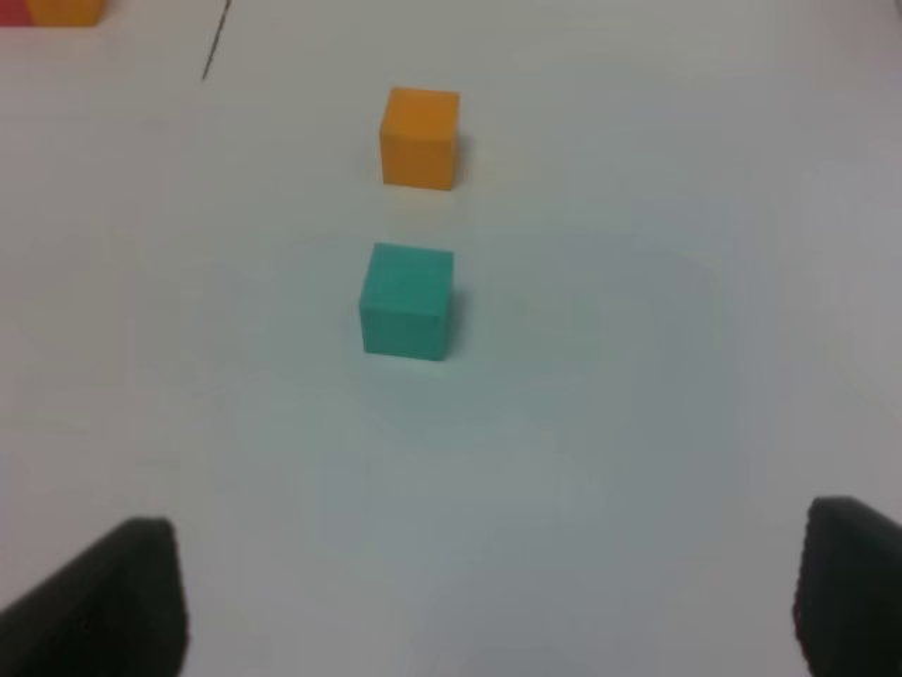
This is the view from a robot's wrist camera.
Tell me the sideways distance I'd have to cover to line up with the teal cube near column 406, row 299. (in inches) 0.6 in to the left
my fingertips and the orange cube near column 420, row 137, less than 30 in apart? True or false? true
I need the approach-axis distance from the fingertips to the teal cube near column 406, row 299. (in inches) 11.1 in
